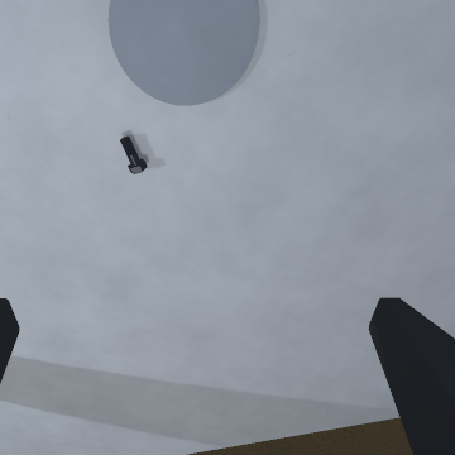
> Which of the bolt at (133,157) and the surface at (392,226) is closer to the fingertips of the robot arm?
the bolt at (133,157)
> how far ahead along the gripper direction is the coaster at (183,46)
19.5 cm
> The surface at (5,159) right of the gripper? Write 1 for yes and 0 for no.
0
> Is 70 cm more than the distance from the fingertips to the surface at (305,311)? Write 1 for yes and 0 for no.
1
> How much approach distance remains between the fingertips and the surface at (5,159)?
19.9 cm
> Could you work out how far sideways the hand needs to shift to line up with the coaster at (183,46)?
left 0.7 cm
